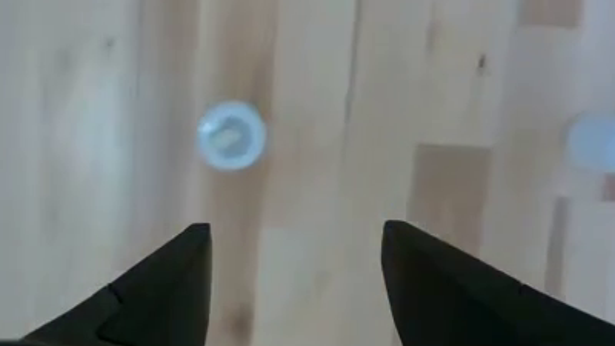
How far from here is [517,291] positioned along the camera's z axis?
0.252ft

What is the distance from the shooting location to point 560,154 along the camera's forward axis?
315 millimetres

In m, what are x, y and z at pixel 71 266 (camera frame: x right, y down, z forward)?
(-0.140, 0.056, 0.282)

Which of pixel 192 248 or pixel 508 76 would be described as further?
pixel 508 76

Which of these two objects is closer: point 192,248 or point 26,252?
point 192,248

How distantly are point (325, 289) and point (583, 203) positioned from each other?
16.5cm

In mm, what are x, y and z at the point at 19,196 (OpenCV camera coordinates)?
(-168, 14, 272)

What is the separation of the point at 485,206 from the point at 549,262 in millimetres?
55

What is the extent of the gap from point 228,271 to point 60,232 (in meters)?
0.101

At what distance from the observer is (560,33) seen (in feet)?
0.999

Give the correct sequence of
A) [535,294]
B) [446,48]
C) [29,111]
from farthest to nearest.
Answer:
[446,48] → [29,111] → [535,294]

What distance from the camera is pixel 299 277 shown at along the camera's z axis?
302 mm

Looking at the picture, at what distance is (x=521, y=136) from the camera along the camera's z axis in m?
0.310

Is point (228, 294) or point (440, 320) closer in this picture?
point (440, 320)

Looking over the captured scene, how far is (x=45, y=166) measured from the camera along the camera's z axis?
272mm

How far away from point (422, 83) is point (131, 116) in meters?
0.169

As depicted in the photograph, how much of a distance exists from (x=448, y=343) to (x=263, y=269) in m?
0.225

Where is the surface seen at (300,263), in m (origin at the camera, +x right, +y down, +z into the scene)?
(-0.005, 0.054, 0.301)

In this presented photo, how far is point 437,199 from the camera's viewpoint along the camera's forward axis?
0.308 metres

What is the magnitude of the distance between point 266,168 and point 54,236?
131 mm

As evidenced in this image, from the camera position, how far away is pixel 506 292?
7.6 centimetres

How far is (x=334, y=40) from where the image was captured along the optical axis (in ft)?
0.940

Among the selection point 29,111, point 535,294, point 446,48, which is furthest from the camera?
point 446,48
